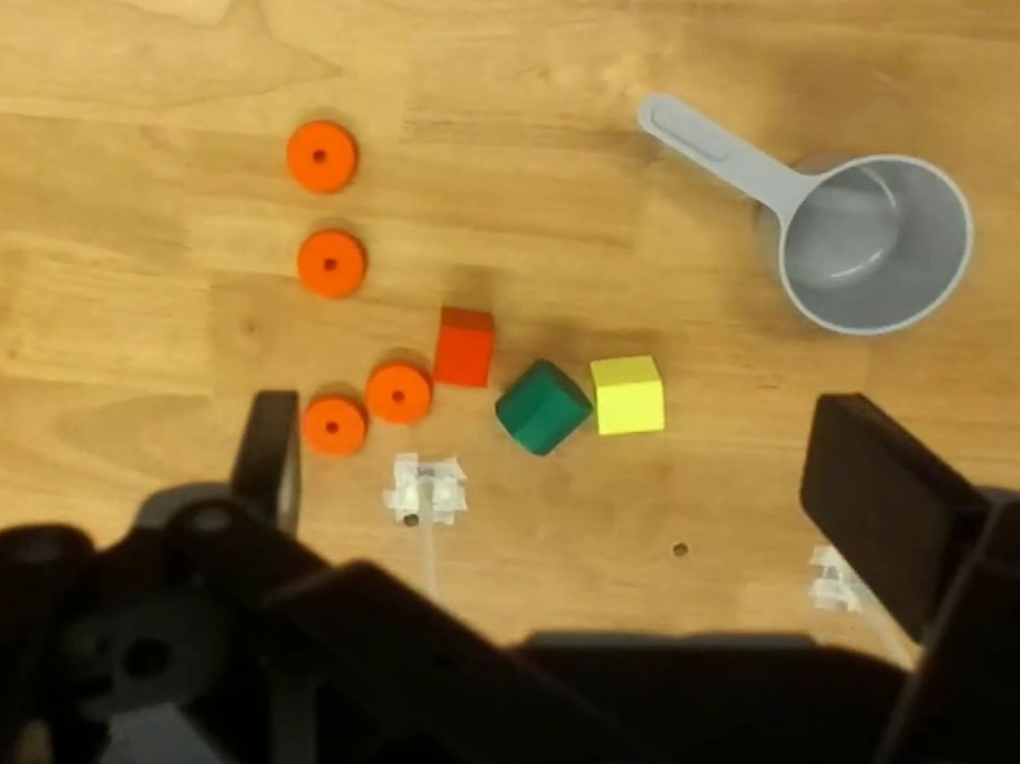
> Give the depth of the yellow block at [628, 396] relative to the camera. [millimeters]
About 504 mm from the camera.
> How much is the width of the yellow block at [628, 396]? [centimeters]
Around 3.7 cm across.
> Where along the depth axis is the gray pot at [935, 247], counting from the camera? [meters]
I'd say 0.462 m.
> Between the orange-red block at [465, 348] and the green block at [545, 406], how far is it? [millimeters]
My estimate is 52 mm.
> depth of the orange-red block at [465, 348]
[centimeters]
49.8 cm.
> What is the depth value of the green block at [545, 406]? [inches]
That's 19.6 in.
